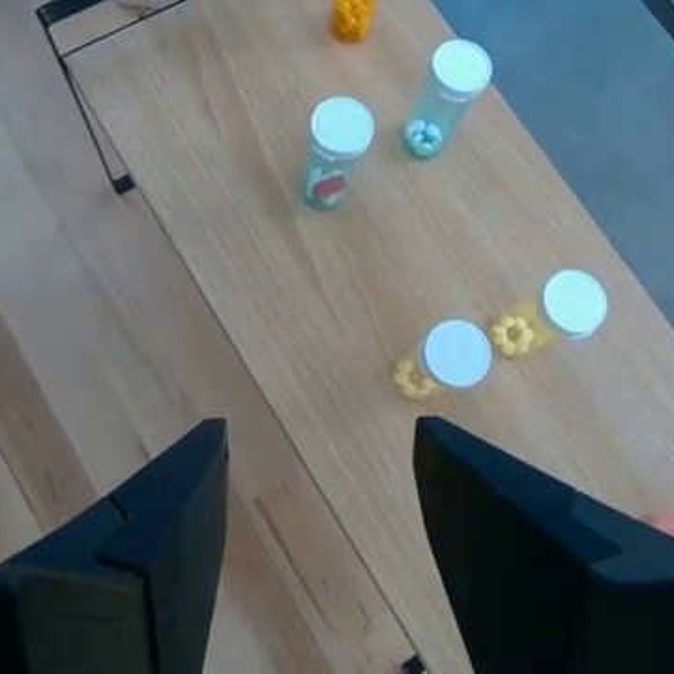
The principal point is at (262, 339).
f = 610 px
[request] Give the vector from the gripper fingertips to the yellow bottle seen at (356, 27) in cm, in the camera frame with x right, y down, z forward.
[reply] 3.3, -18.4, 21.2
